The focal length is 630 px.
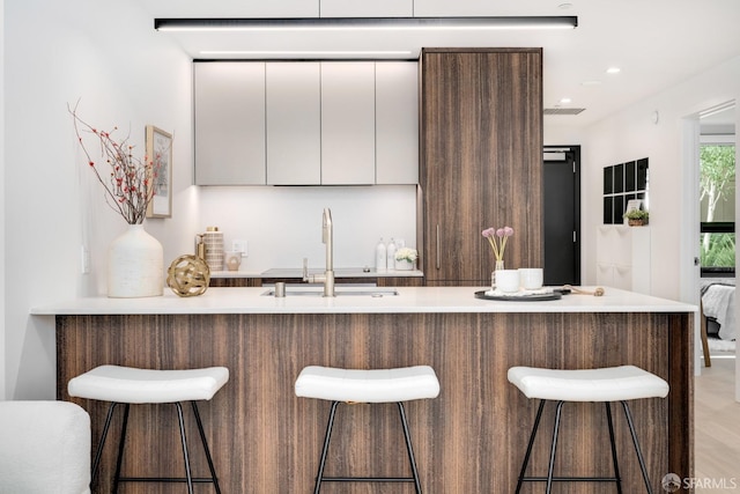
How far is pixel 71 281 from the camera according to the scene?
2.75 metres

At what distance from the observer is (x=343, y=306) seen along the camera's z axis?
247cm

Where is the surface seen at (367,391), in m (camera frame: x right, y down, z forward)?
(-0.01, 0.50, 2.17)

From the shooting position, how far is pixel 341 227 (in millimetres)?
4941

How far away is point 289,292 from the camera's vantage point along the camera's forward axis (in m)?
3.41

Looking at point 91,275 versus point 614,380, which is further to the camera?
point 91,275

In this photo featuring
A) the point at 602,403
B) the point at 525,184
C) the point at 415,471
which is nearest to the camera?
the point at 415,471

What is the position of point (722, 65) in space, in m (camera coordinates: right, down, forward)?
(2.63, -1.35, 4.68)

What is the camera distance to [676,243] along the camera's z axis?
5.33 metres

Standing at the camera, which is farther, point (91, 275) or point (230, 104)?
point (230, 104)

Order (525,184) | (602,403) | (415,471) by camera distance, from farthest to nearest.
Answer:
1. (525,184)
2. (602,403)
3. (415,471)

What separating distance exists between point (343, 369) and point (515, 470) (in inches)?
32.6

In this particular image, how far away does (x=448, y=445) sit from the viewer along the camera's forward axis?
2.60 m

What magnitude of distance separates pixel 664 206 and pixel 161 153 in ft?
13.9

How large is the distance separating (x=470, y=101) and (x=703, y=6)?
4.78ft

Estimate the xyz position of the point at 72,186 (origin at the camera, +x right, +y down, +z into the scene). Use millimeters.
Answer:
(-1302, -263, 2740)

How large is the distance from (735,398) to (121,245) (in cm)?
433

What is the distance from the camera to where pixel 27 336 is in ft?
7.90

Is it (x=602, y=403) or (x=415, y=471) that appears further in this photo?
(x=602, y=403)

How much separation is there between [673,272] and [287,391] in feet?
13.4

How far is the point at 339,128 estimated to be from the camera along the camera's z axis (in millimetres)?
4625

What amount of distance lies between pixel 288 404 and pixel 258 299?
1.55ft

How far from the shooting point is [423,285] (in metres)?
4.30
